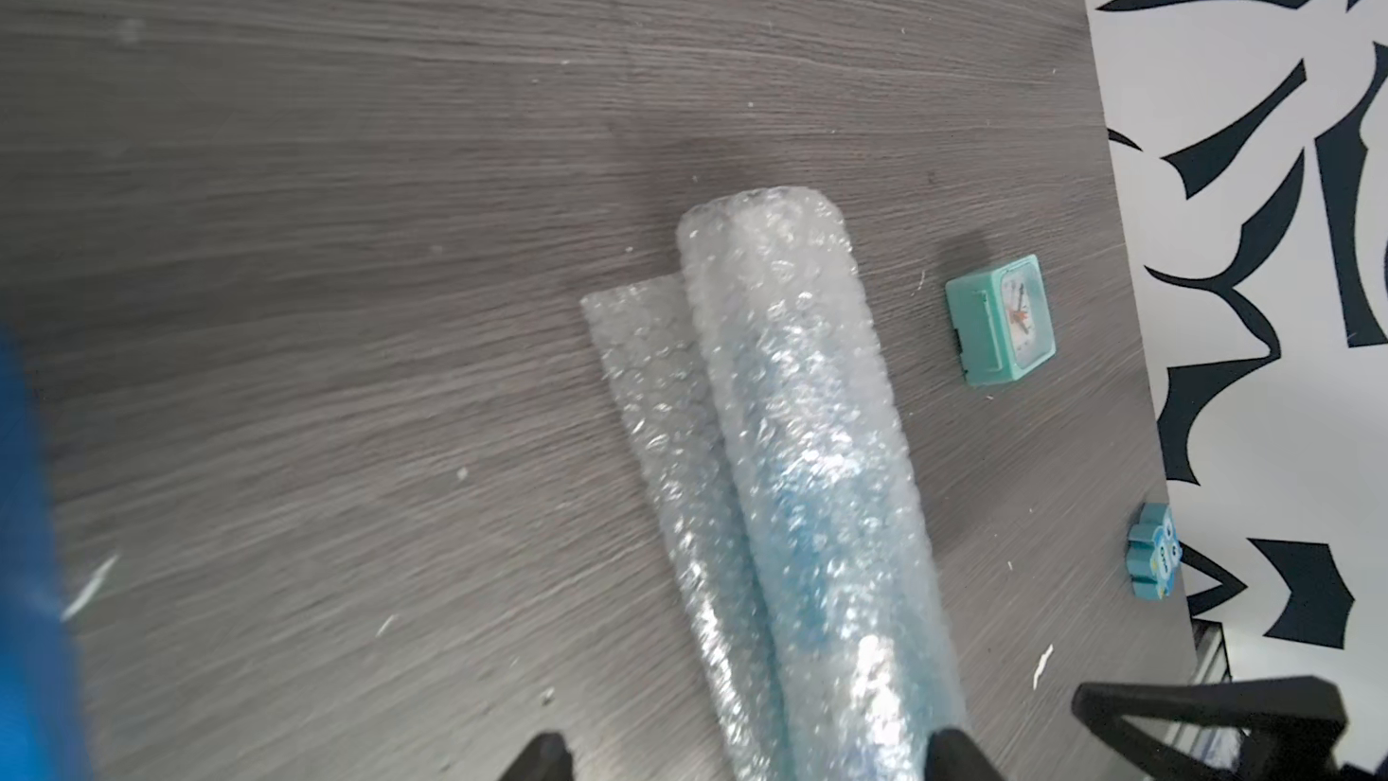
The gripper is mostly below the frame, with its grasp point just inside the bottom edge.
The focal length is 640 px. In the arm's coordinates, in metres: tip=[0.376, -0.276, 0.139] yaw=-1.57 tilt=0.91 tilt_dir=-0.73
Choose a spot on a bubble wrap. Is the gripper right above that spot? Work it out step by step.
Bubble wrap: at (774, 464)
Spot straight below the gripper: (464, 658)
Error right in the picture ≈ 0.080 m
Error up in the picture ≈ 0.054 m
Picture right, in the arm's axes = (cos(yaw), sin(yaw)) = (cos(-1.57), sin(-1.57)) = (0.001, -1.000)
Picture up, in the arm's axes = (-sin(yaw), cos(yaw)) = (1.000, 0.001)
Move = error right × picture right + error up × picture up = 0.080 × (0.001, -1.000) + 0.054 × (1.000, 0.001) = (0.054, -0.080) m
Target = tip + move = (0.376, -0.276) + (0.054, -0.080) = (0.430, -0.356) m
Length of the move = √(0.054² + (-0.080)²) = 0.097 m
Lined up (within 0.02 m)? 0.097 ≥ 0.02, so no
